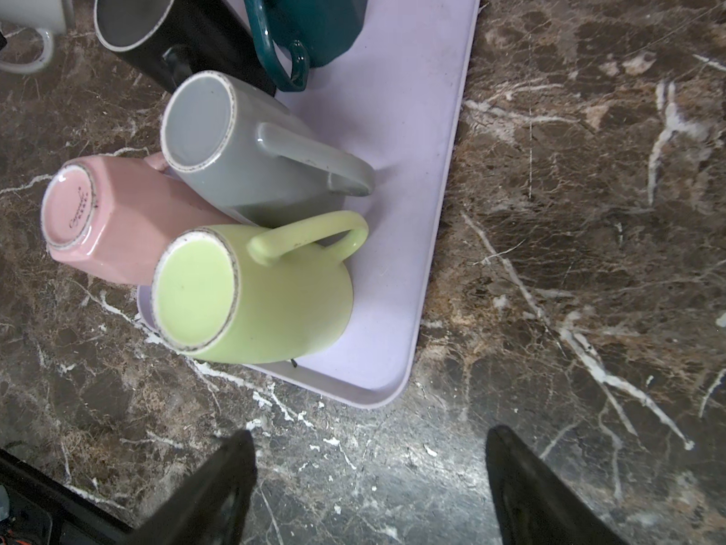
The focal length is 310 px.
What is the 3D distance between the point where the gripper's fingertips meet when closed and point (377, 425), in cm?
13.4

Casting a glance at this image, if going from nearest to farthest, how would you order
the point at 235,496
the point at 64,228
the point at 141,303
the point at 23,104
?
the point at 235,496
the point at 64,228
the point at 141,303
the point at 23,104

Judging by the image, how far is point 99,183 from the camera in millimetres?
172

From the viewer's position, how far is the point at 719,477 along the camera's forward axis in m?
0.152

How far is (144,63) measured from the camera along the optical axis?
20.7 centimetres

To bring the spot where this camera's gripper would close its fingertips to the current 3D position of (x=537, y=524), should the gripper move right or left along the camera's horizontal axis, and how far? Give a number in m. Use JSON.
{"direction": "right", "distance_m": 0.036}

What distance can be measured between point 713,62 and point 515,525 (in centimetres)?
25.6

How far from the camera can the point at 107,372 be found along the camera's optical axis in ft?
1.062

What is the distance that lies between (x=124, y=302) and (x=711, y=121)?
19.14 inches

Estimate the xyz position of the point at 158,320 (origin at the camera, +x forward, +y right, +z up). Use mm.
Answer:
(156, -102, -22)

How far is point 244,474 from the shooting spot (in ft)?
0.292

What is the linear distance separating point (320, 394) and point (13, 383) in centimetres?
41.4

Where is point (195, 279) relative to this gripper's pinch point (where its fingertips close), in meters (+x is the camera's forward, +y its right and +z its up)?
(0.057, -0.084, 0.047)

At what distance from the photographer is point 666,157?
17.2cm

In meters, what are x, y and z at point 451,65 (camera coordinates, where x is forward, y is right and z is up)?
(0.219, 0.066, 0.142)

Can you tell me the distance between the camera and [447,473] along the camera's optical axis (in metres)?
0.199

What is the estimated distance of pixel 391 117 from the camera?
0.233 meters

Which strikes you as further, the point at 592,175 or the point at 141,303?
the point at 141,303

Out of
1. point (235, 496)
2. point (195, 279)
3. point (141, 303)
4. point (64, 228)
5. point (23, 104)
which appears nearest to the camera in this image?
point (235, 496)

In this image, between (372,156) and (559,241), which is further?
(372,156)

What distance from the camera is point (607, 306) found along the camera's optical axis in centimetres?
17.6

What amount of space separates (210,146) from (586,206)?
0.721ft

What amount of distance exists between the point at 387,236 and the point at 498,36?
155mm

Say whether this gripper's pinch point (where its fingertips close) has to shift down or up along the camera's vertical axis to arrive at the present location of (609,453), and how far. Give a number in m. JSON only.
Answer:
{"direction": "down", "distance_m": 0.047}

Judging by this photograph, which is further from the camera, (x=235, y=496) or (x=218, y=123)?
(x=218, y=123)

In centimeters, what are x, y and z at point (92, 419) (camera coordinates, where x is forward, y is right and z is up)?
(32.6, -27.9, -14.2)

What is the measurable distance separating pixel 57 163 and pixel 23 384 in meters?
0.252
